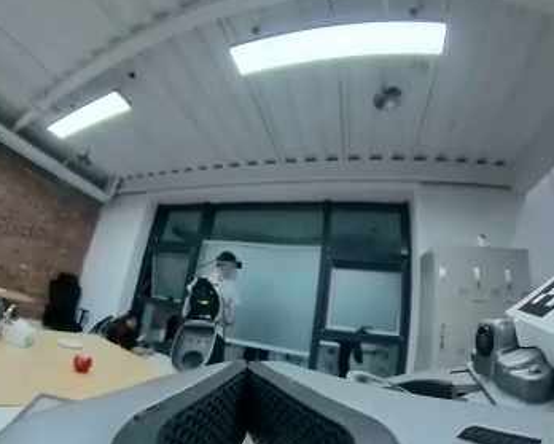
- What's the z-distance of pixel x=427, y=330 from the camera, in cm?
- Around 166 cm.
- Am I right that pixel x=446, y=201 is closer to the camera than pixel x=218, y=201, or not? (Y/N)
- Y.
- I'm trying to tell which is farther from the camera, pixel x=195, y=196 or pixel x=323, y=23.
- Pixel x=195, y=196.
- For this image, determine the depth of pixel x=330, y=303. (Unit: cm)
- Around 252 cm.
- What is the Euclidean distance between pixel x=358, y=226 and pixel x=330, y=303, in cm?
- Around 95 cm.
